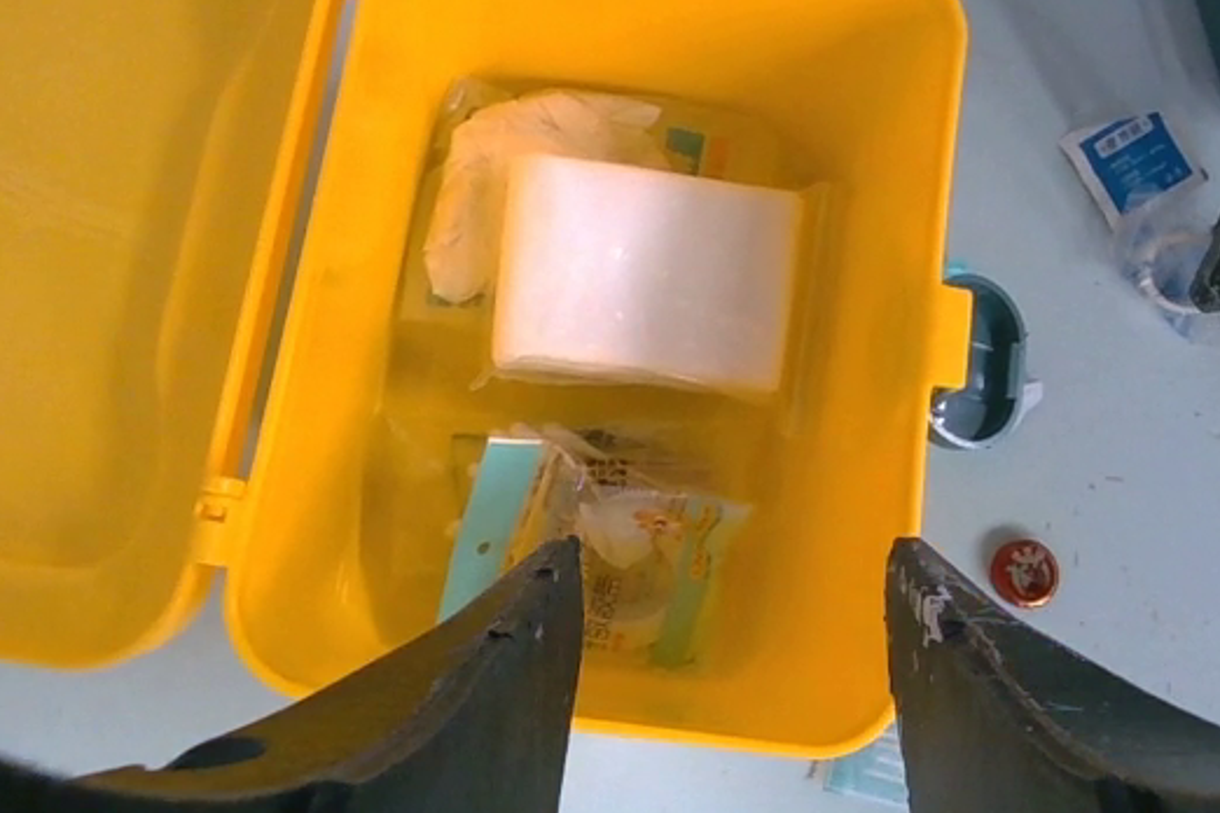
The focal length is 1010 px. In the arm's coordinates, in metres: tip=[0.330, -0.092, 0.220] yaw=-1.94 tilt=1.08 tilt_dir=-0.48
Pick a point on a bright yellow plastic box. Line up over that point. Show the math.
Bright yellow plastic box: at (36, 59)
Where the gripper would land: (624, 603)
Gap right in the image ≈ -0.164 m
Gap up in the image ≈ 0.142 m
Image right, in the arm's axes = (cos(yaw), sin(yaw)) = (cos(-1.94), sin(-1.94)) = (-0.361, -0.933)
Image up, in the arm's axes = (-sin(yaw), cos(yaw)) = (0.933, -0.361)
Move = gap right · image right + gap up · image up = -0.164 · (-0.361, -0.933) + 0.142 · (0.933, -0.361) = (0.192, 0.102) m
Goal = tip + move = (0.330, -0.092) + (0.192, 0.102) = (0.522, 0.010) m
Length of the move = √(0.192² + 0.102²) = 0.217 m
Lined up to begin with (within 0.02 m)? 0.217 ≥ 0.02, so no
